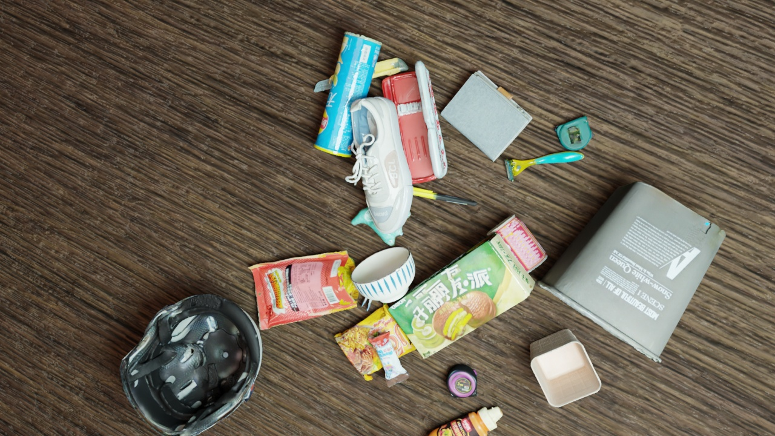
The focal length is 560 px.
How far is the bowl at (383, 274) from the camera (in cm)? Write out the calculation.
Edge pixels: (357, 288), (413, 258)
Actual size parallel to the image plane ≈ 11.5 cm
Size in the image = sqrt((413 - 357)^2 + (288 - 258)^2) = 64 px
Depth = focal length * actual size / size in the image = 560 * 11.5 / 64 = 100.6 cm
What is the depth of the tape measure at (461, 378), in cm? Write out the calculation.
Edge pixels: (461, 363), (461, 397)
Actual size parallel to the image plane ≈ 6.2 cm
Size in the image = 397 - 363 = 34 px
Depth = focal length * actual size / size in the image = 560 * 6.2 / 34 = 102.1 cm
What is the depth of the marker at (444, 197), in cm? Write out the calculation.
Edge pixels: (413, 191), (476, 204)
Actual size parallel to the image plane ≈ 11.9 cm
Size in the image = sqrt((476 - 413)^2 + (204 - 191)^2) = 64 px
Depth = focal length * actual size / size in the image = 560 * 11.9 / 64 = 104.1 cm
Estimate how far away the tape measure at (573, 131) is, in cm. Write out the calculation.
Edge pixels: (559, 141), (590, 129)
Actual size parallel to the image plane ≈ 5.8 cm
Size in the image = sqrt((590 - 559)^2 + (141 - 129)^2) = 33 px
Depth = focal length * actual size / size in the image = 560 * 5.8 / 33 = 98.4 cm
